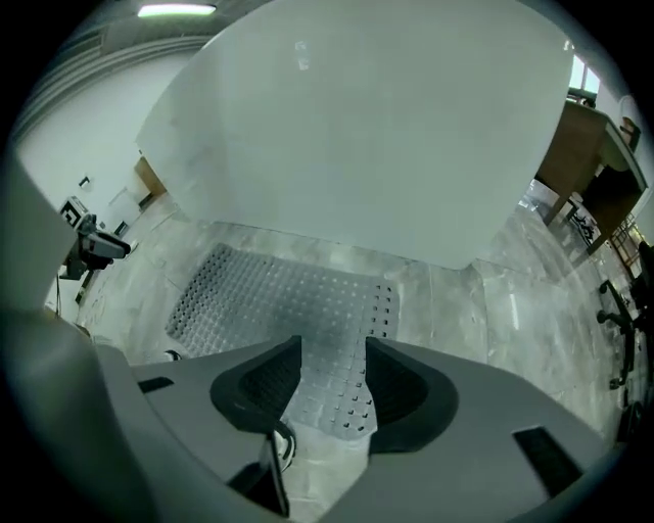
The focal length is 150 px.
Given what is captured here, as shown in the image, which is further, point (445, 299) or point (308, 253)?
point (308, 253)

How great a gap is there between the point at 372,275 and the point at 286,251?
10.82 inches

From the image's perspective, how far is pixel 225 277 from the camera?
1.476ft

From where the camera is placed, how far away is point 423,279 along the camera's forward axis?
375 millimetres

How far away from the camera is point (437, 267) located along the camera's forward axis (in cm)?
38.6

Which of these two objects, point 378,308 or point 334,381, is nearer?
point 334,381

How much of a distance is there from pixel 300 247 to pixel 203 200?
0.549 metres

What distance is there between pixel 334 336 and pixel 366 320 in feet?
0.264

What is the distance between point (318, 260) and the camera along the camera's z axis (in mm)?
449

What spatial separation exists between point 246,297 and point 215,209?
0.489 meters

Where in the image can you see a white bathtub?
[358, 134]

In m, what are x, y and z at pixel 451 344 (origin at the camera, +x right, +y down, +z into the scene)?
(0.278, 0.189, 0.273)

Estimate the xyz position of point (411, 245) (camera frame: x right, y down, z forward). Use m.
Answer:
(0.211, -0.043, 0.369)

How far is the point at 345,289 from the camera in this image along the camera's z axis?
15.14 inches

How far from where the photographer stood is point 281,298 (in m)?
0.388

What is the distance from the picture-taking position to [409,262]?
16.09 inches

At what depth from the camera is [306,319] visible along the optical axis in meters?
0.352
